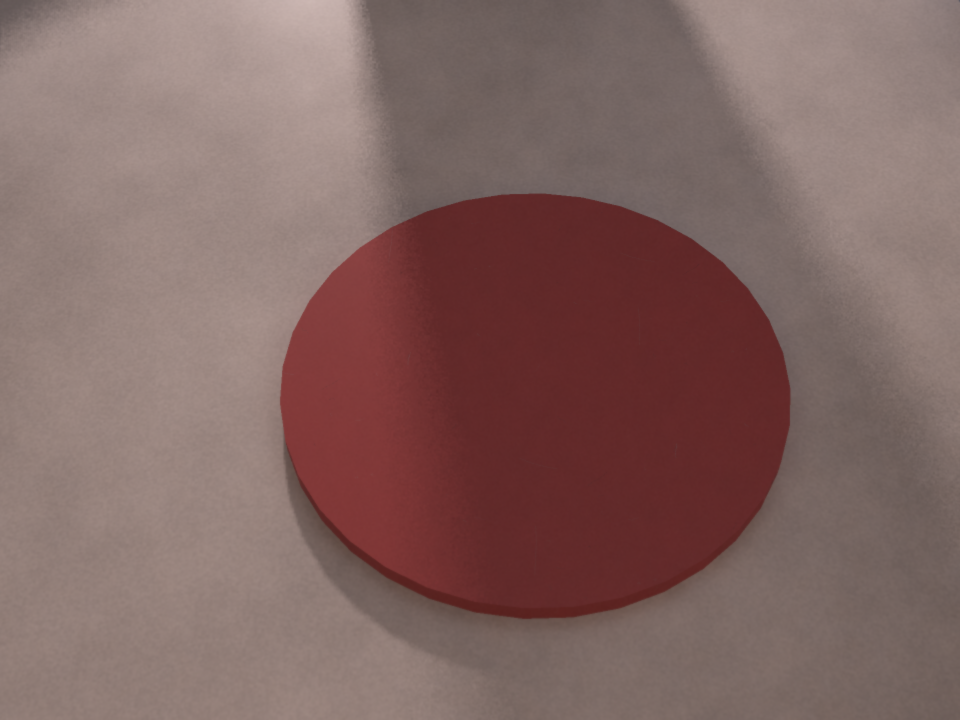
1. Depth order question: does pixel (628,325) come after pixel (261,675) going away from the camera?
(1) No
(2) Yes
(2) Yes
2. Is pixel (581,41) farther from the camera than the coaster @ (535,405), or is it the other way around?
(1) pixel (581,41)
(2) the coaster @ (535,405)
(1) pixel (581,41)
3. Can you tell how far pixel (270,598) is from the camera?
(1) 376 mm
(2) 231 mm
(2) 231 mm
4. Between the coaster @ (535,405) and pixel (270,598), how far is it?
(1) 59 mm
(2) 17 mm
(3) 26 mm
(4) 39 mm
(1) 59 mm
